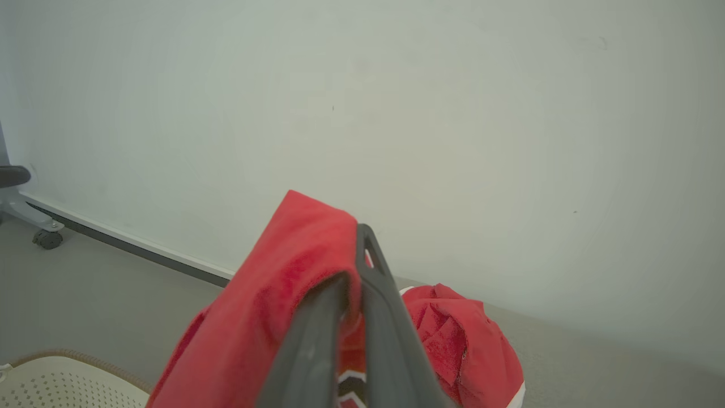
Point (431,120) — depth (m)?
0.543 metres
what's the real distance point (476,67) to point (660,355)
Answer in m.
0.792 metres
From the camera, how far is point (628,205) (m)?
0.515 metres
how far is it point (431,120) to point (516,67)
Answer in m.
0.169 metres
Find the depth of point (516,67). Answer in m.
0.475 metres
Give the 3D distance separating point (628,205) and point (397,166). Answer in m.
0.464 metres
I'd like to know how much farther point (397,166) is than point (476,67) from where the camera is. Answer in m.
0.103 metres
